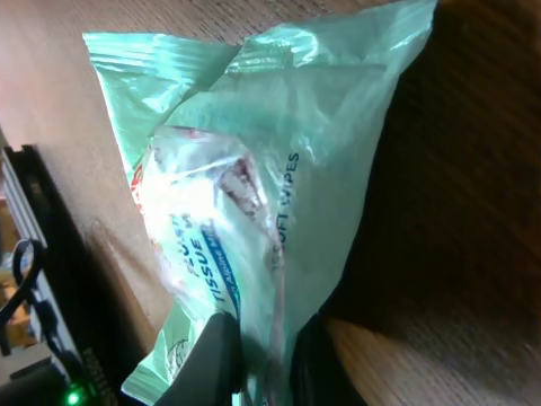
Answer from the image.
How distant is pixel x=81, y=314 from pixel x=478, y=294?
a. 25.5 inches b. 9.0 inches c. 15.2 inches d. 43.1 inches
b
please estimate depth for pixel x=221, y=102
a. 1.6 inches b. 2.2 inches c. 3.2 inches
c
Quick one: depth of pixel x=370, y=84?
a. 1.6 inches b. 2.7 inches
b
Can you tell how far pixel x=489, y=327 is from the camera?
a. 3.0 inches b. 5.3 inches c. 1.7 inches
a
